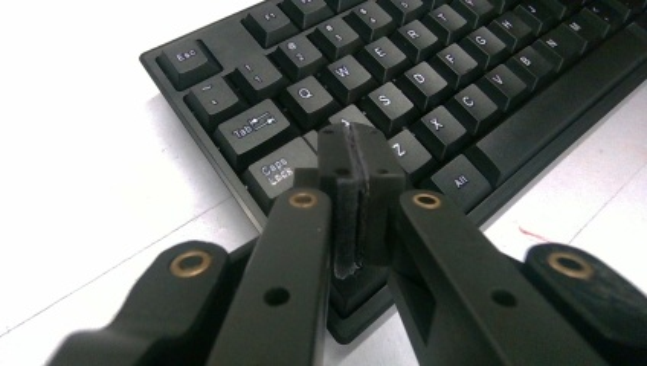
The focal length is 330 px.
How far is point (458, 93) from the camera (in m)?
0.128
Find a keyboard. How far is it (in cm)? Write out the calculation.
Location: (484, 80)
Endpoints: (176, 114), (605, 114)
Span in pixels = 605 - 176 = 429 px
Physical span ≈ 17.3 cm
Depth = focal length · physical span / span in pixels = 330 · 17.3 / 429 = 13.3 cm
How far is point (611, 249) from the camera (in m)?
0.128
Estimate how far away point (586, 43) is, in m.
0.148
